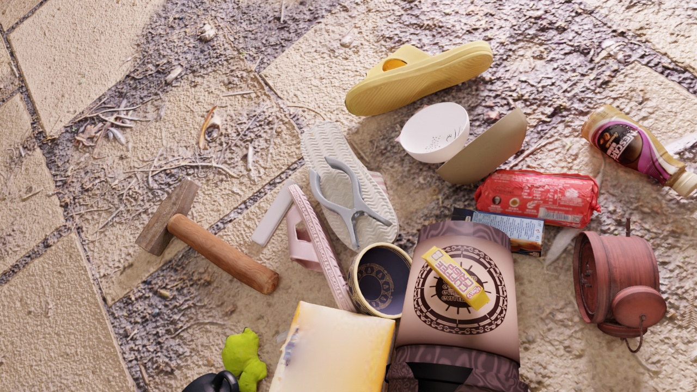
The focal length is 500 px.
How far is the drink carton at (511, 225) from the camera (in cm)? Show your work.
Edges: (451, 219), (543, 231)
Actual span across the view ≈ 13.6 cm
Span in the image = √((543 - 451)² + (231 - 219)²) = 93 px
Distance from the camera = focal length × actual span / span in the image = 500 × 13.6 / 93 = 73.1 cm
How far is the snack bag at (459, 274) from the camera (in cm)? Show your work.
Edges: (428, 250), (484, 305)
Actual span across the view ≈ 9.4 cm
Span in the image = √((484 - 428)² + (305 - 250)²) = 78 px
Distance from the camera = focal length × actual span / span in the image = 500 × 9.4 / 78 = 60.3 cm
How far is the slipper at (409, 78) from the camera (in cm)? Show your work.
Edges: (344, 103), (489, 45)
Actual span across the view ≈ 27.0 cm
Span in the image = √((489 - 344)² + (103 - 45)²) = 156 px
Distance from the camera = focal length × actual span / span in the image = 500 × 27.0 / 156 = 86.5 cm
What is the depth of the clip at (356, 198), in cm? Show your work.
Edges: (309, 175), (359, 245)
Actual span across the view ≈ 13.7 cm
Span in the image = √((359 - 309)² + (245 - 175)²) = 86 px
Distance from the camera = focal length × actual span / span in the image = 500 × 13.7 / 86 = 79.7 cm
